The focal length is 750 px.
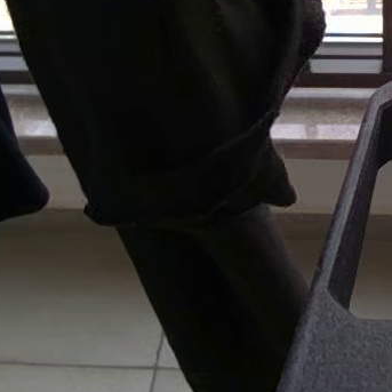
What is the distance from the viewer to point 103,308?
1390 millimetres

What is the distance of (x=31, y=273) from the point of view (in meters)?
1.464

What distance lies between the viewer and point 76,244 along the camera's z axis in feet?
4.848

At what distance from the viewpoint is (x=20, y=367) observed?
4.487ft

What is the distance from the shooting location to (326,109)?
117.7 centimetres

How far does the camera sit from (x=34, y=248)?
4.898 ft

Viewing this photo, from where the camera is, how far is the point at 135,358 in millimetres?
1323

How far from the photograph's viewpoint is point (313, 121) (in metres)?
1.170
